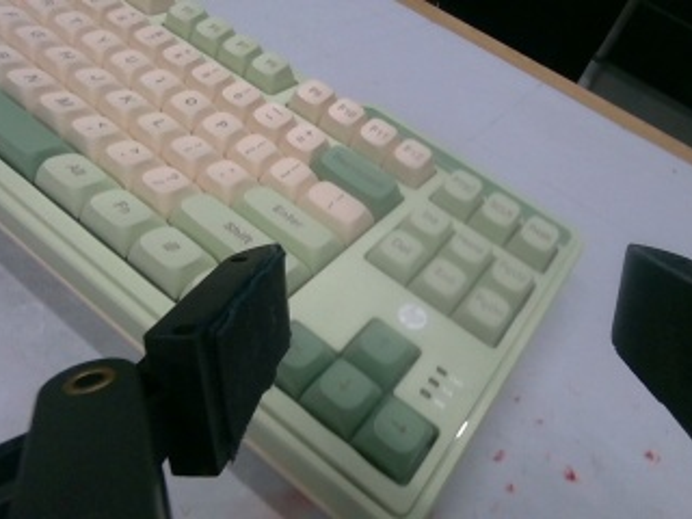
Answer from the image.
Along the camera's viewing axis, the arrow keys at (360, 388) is 14 cm out.
